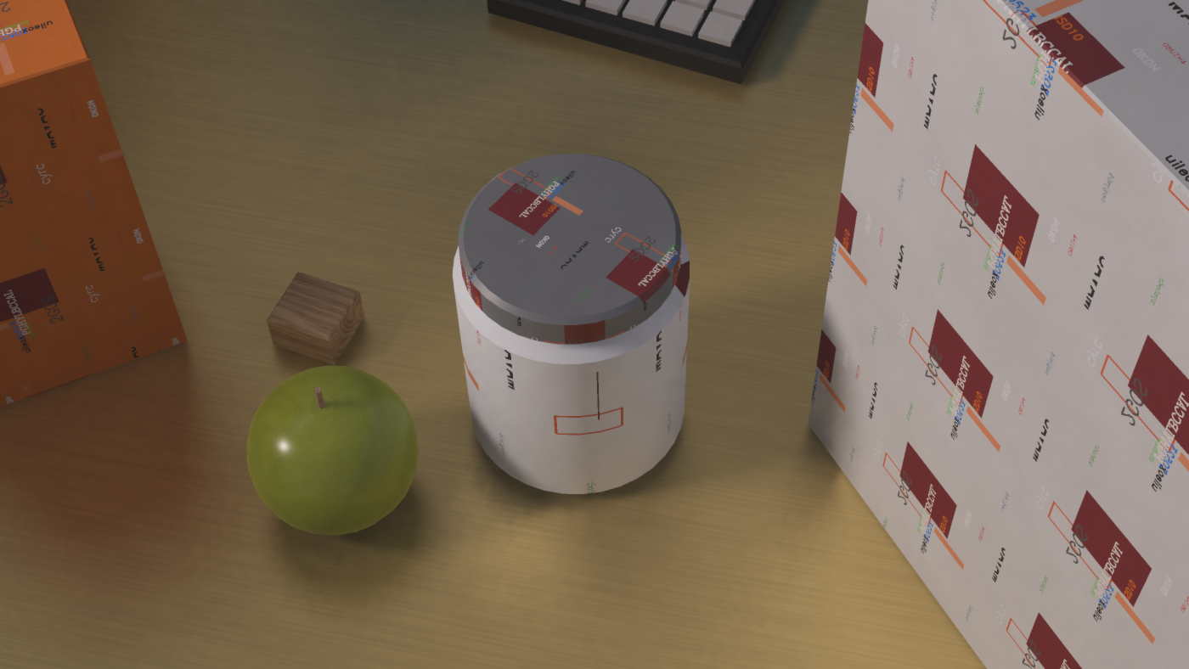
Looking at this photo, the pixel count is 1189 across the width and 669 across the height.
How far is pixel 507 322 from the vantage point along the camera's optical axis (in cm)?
60.4

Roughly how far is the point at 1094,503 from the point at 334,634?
285mm

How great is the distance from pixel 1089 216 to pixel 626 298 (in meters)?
0.185

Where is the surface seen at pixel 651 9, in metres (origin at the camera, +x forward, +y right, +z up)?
(0.822, 0.027, 0.153)

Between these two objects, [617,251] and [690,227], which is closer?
[617,251]

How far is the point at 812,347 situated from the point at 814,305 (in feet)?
0.073

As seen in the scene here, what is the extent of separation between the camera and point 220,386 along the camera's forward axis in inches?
28.25

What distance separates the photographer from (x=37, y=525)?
68.0 centimetres

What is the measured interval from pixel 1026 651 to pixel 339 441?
0.252 meters

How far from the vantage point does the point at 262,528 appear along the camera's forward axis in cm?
67.7

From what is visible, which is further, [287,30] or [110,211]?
[287,30]

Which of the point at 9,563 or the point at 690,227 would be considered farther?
the point at 690,227

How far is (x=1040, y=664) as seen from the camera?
59.2 cm

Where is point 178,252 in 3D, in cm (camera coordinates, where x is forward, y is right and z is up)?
(76.1, -18.1, 3.6)

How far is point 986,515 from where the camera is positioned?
0.585 m

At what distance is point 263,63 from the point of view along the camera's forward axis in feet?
2.722

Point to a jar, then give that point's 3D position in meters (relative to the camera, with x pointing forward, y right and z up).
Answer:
[573, 322], at (0.595, -0.007, 0.004)

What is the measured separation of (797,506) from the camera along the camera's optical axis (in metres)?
0.678
